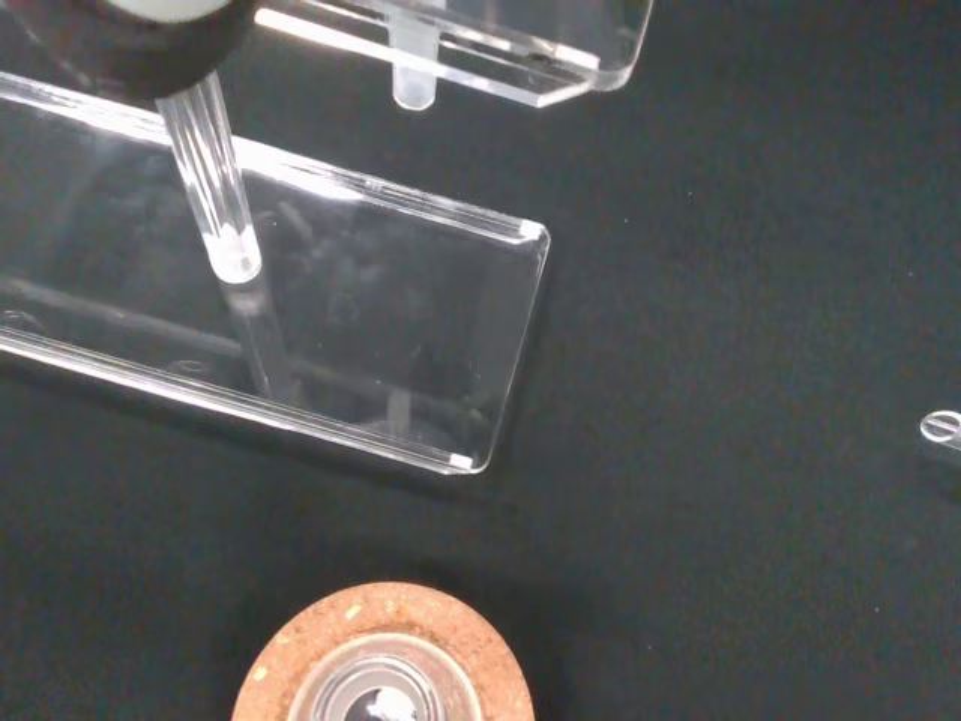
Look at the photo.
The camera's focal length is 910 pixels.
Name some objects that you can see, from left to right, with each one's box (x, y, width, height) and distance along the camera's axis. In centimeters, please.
- clear plastic tray: [0, 74, 550, 401]; 31.1 cm
- clear plastic tube: [158, 74, 105, 210]; 23.4 cm
- clear plastic tray: [257, 0, 396, 108]; 14.2 cm
- clear plastic tube: [389, 0, 57, 111]; 21.1 cm

